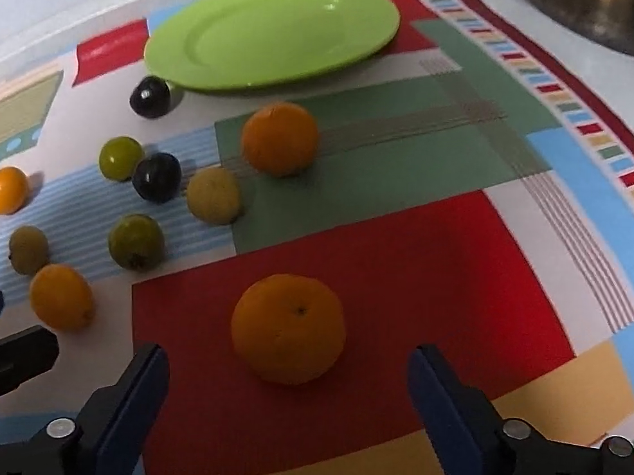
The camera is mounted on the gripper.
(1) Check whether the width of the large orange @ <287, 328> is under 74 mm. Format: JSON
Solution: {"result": true}
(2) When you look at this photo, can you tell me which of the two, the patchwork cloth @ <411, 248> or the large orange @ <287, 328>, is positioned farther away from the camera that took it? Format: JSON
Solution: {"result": "patchwork cloth"}
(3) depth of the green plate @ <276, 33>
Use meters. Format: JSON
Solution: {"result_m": 0.307}
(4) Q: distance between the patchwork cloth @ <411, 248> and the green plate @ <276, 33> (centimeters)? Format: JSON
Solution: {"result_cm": 23.4}
